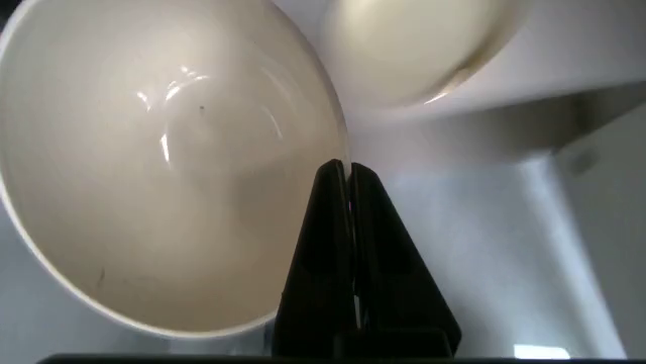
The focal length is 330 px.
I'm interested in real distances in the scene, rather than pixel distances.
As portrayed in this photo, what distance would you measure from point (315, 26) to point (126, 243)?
0.26 m

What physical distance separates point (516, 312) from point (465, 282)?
0.323 ft

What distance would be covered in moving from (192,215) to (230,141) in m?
0.05

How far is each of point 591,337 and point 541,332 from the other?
0.07 metres

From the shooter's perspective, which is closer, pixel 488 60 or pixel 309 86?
pixel 309 86

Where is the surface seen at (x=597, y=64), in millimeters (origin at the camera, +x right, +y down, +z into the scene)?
(209, -88, 245)

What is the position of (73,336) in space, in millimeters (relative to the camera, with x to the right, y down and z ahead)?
(-436, 274, 570)

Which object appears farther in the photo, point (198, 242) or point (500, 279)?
point (500, 279)

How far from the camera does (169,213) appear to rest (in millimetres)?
187

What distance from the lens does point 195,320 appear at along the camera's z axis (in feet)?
0.52

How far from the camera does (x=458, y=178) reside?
63.5 cm

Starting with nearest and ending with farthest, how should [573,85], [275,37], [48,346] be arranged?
1. [275,37]
2. [573,85]
3. [48,346]

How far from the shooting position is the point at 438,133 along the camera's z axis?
53.5 centimetres

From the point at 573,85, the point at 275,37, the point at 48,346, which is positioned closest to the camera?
the point at 275,37

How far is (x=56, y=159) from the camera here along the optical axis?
0.16m

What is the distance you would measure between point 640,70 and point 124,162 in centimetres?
35.0

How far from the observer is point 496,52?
0.27m

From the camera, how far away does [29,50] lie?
140 millimetres

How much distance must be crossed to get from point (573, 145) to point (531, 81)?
0.19 m

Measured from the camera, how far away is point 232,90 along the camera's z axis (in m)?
0.17

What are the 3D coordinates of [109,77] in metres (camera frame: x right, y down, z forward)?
(-0.107, -0.052, 0.164)

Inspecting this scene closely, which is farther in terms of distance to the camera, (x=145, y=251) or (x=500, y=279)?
(x=500, y=279)

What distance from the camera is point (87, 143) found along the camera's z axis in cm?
16.9
